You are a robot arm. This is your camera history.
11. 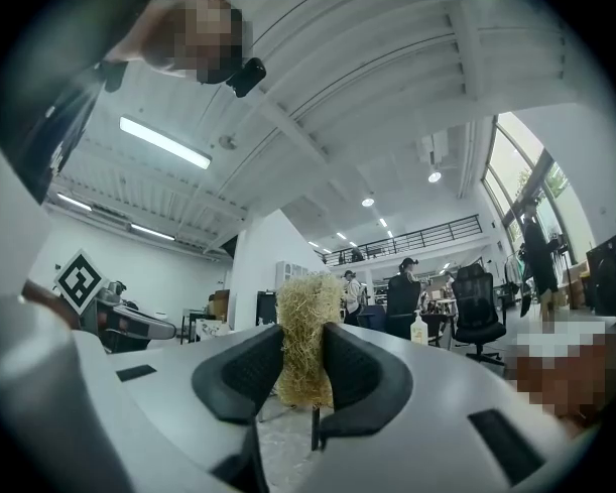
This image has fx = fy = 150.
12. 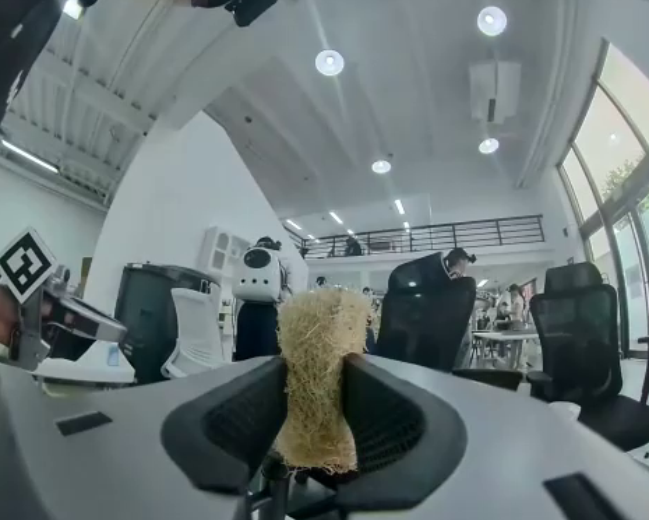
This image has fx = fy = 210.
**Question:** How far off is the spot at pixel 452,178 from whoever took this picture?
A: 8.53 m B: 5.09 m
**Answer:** B

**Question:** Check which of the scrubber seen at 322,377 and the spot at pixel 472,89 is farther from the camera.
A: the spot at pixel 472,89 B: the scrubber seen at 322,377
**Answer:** A

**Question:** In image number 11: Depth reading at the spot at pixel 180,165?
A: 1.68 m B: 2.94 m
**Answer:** A

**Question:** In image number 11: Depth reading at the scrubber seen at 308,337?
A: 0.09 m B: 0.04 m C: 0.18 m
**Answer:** A

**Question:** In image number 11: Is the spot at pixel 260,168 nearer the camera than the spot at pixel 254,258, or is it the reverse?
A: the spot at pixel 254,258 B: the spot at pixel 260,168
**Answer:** B

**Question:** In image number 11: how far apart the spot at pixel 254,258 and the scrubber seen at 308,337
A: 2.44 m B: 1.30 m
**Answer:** A

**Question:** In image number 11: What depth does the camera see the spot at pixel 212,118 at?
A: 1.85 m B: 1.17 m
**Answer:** B

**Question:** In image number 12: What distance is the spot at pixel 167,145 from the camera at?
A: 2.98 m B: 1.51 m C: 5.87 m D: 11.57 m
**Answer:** B

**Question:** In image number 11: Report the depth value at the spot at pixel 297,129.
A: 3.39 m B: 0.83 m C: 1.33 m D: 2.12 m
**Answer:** C

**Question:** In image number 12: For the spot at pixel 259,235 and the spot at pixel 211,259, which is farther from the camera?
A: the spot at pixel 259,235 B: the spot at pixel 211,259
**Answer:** A

